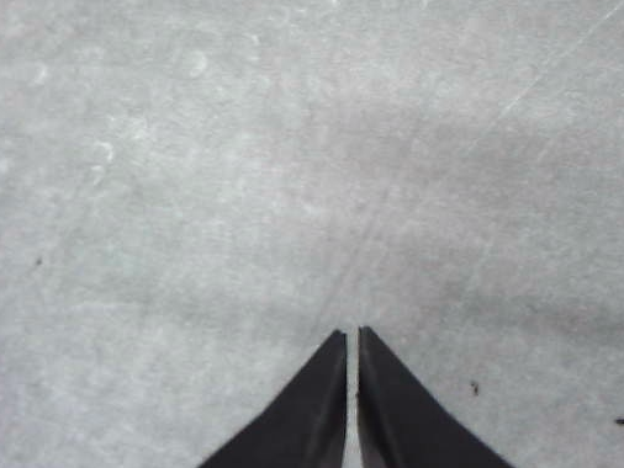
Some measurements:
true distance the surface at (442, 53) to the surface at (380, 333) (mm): 135
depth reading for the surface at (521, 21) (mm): 256
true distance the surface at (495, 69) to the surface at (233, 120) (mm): 124
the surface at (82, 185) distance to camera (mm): 268
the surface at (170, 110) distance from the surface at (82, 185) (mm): 54
